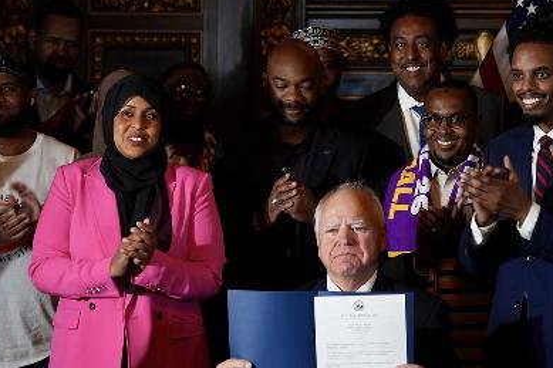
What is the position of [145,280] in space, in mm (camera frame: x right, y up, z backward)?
(-385, -285, -3835)

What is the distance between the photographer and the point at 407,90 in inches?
193

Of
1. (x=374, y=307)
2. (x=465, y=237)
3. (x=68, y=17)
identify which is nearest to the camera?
(x=374, y=307)

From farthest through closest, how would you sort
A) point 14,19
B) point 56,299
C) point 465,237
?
point 14,19, point 56,299, point 465,237

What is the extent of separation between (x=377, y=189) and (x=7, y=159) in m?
1.34

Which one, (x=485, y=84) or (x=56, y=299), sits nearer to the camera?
(x=56, y=299)

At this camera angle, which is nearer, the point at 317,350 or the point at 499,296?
the point at 317,350

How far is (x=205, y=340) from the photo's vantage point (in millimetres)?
4055

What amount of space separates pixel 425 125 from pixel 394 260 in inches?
20.4

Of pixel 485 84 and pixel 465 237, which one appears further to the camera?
pixel 485 84

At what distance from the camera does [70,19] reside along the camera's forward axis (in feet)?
18.4

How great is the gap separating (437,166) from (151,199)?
104cm

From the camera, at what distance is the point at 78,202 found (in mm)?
4048

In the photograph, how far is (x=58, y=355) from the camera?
398 centimetres

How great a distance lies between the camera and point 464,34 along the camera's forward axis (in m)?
6.67

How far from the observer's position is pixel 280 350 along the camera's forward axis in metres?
3.12

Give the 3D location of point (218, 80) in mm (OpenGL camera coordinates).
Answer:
(-312, 557, -6951)

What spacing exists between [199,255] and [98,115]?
30.7 inches

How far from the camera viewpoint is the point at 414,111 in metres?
4.88

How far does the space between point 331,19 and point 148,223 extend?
3246 millimetres

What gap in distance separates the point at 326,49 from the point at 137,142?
1416 millimetres

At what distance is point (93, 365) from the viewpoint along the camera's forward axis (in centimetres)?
390

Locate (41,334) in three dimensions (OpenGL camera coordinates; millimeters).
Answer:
(-818, -526, -4557)
